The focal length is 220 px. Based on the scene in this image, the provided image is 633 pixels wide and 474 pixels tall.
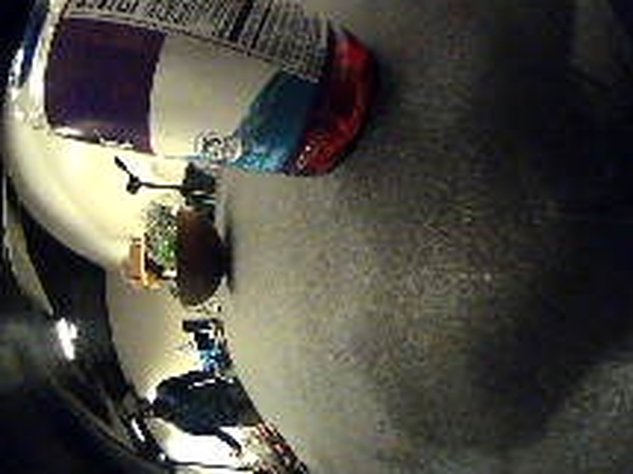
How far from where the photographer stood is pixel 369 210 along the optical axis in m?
0.072

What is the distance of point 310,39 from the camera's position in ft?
0.155

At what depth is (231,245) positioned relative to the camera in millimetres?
379

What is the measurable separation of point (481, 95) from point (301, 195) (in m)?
0.099

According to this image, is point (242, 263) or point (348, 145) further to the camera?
point (242, 263)

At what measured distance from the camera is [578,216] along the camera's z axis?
0.80 inches

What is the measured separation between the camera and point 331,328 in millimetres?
99

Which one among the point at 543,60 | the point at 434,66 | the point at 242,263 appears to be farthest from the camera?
the point at 242,263

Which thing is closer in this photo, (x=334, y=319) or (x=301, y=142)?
(x=301, y=142)

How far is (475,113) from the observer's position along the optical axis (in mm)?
35

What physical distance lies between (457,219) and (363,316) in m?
0.049

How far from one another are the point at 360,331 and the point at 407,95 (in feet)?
0.268

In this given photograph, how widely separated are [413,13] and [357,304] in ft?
0.354

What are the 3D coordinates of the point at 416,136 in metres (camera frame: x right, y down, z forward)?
(0.026, -0.027, 0.051)

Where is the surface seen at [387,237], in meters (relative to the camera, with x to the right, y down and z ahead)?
(0.021, 0.001, 0.065)

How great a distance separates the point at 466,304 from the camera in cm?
4.4

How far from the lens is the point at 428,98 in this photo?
0.046 meters

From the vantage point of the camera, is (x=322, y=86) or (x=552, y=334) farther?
(x=322, y=86)

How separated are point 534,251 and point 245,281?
0.271m

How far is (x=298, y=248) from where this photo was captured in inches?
4.94

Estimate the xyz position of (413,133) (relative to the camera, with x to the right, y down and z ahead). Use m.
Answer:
(0.026, -0.028, 0.052)

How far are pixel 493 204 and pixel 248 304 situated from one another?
264 millimetres

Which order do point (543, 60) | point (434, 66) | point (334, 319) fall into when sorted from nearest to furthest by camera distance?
point (543, 60) < point (434, 66) < point (334, 319)
